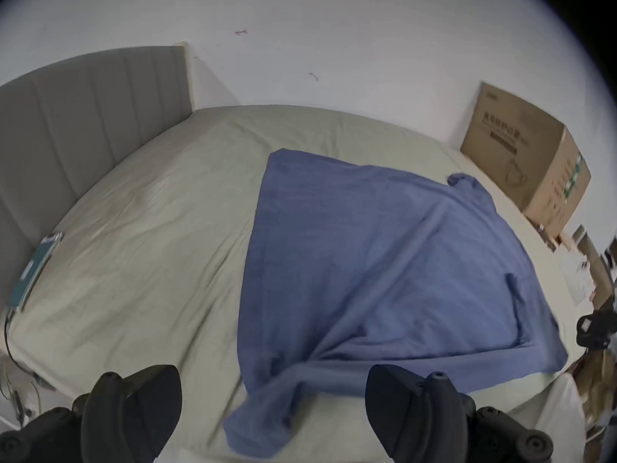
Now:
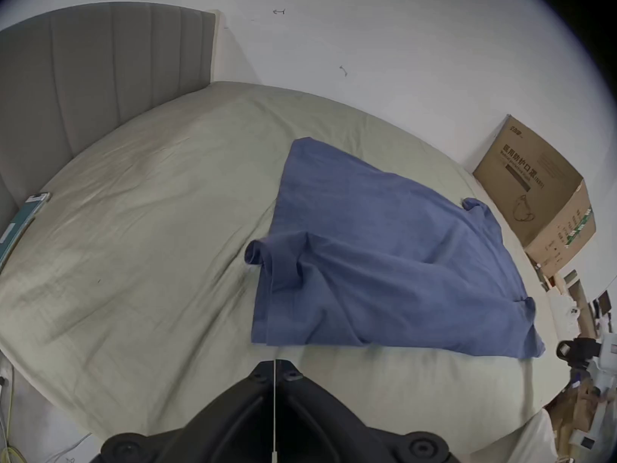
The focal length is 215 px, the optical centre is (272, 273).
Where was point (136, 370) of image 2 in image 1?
[147, 362]
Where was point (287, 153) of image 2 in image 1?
[265, 167]
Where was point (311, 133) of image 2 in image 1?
[287, 143]
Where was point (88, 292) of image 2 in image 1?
[105, 306]
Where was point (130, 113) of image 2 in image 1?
[122, 152]
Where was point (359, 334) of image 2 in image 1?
[337, 311]
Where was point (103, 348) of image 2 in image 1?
[120, 348]
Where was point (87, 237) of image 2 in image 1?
[100, 264]
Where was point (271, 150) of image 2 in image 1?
[250, 167]
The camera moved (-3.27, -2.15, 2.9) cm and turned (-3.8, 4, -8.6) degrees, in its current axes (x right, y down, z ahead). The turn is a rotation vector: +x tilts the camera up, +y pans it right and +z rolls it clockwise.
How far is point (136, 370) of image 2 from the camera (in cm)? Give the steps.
In image 1: (147, 362)
Lens distortion: too large to triangulate
Depth by eye ≈ 12.8 cm
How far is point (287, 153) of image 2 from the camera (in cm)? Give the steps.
In image 1: (265, 167)
Lens distortion: too large to triangulate
Depth by eye ≈ 33.0 cm
